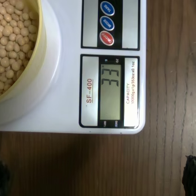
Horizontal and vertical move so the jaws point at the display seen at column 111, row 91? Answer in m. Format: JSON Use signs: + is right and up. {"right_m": 0.014, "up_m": 0.005}
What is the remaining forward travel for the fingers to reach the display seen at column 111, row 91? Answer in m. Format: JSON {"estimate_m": 0.091}
